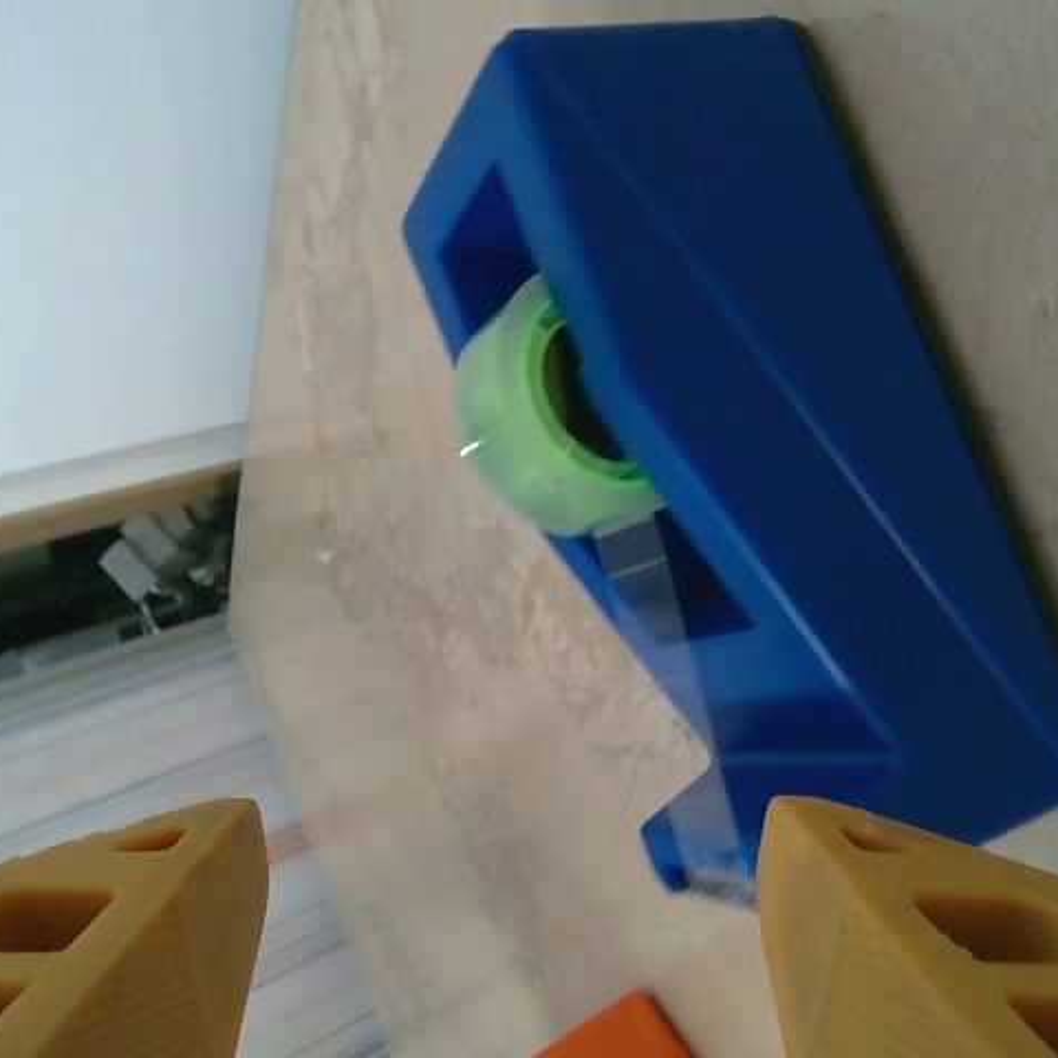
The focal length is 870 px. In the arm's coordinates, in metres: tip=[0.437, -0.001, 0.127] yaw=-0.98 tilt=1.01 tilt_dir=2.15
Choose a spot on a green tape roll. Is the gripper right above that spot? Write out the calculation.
Green tape roll: pixel (536, 439)
Going straight down, the gripper lands at: (1045, 587)
Gap right in the image ≈ -0.049 m
Gap up in the image ≈ 0.023 m
Image right, in the arm's axes = (cos(yaw), sin(yaw)) = (cos(-0.98), sin(-0.98)) = (0.557, -0.830)
Image up, in the arm's axes = (-sin(yaw), cos(yaw)) = (0.830, 0.557)
Move = gap right * image right + gap up * image up = -0.049 * (0.557, -0.830) + 0.023 * (0.830, 0.557) = (-0.008, 0.053) m
Goal = tip + move = (0.437, -0.001) + (-0.008, 0.053) = (0.429, 0.052) m
Distance to move = sqrt((-0.008)^2 + 0.053^2) = 0.054 m
Lined up (within 0.02 m)? 0.054 >= 0.02, so no
